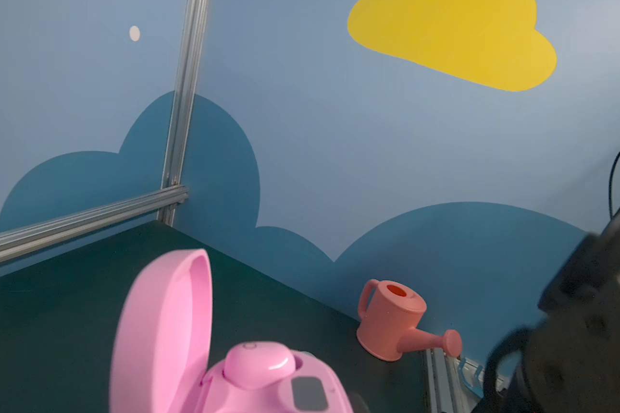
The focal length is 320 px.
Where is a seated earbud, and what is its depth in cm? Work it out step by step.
Position in the image: (257, 365)
Endpoints: (223, 373), (292, 354)
Size in the image = √((292 - 223)² + (373 - 354)²) = 72 px
Actual size ≈ 1.9 cm
Depth = focal length · actual size / size in the image = 320 · 1.9 / 72 = 8.4 cm
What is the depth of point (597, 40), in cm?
49.5
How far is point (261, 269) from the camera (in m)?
0.81
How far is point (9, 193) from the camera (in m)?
0.50
